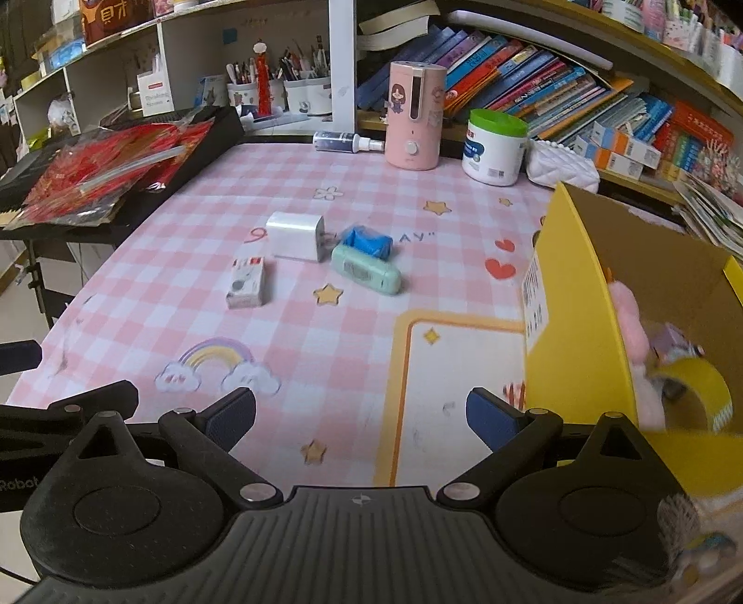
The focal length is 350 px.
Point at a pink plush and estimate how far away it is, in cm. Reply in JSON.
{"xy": [631, 325], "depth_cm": 21.9}
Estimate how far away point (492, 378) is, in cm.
24.9
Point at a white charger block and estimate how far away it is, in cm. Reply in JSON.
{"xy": [295, 236], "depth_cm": 31.7}
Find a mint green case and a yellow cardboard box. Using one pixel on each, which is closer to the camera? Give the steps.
Mint green case: pixel (366, 269), depth: about 30.3 cm
Yellow cardboard box: pixel (576, 320), depth: about 17.6 cm
Depths: 17.6 < 30.3
Closer to the camera: yellow cardboard box
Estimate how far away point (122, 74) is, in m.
0.718
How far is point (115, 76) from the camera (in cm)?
69.4
